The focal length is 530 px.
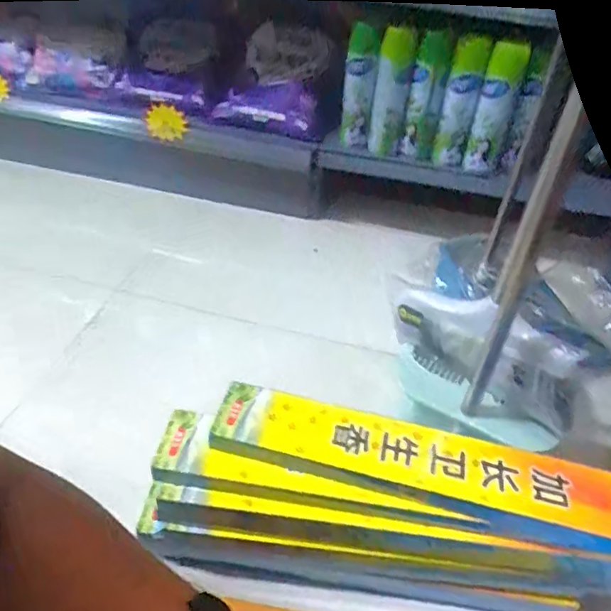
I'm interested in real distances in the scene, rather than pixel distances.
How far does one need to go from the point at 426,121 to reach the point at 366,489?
2.419ft

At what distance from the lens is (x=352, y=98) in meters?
1.008

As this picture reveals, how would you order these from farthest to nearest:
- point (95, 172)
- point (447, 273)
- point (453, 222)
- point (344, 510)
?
point (95, 172) > point (453, 222) > point (447, 273) > point (344, 510)

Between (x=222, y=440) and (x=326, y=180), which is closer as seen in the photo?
(x=222, y=440)

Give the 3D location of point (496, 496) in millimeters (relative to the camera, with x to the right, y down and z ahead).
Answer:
(185, 185, 510)

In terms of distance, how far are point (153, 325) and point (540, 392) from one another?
75.8cm

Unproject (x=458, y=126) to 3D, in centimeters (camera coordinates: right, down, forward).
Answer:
(28.8, -33.6, 99.0)

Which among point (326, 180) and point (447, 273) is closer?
point (447, 273)

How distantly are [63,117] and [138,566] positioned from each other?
1024 millimetres

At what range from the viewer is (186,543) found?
1.895 ft

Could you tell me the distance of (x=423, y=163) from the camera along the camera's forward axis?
1.062 m

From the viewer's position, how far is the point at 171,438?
1.858ft

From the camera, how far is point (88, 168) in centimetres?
134.5

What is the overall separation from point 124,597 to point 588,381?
82.7 centimetres

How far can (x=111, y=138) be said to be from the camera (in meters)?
1.175

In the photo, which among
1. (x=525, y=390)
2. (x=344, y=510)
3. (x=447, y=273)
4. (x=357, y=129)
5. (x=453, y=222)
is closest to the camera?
(x=344, y=510)

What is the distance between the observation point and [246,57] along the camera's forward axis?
1.098m

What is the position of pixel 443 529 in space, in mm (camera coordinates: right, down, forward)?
(140, 226, 532)

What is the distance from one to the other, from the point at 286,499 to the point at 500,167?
774 mm

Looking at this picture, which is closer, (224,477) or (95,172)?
(224,477)

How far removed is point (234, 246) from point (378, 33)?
0.556 meters

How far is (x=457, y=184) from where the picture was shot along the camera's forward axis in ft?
3.517

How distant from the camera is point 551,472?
544 mm
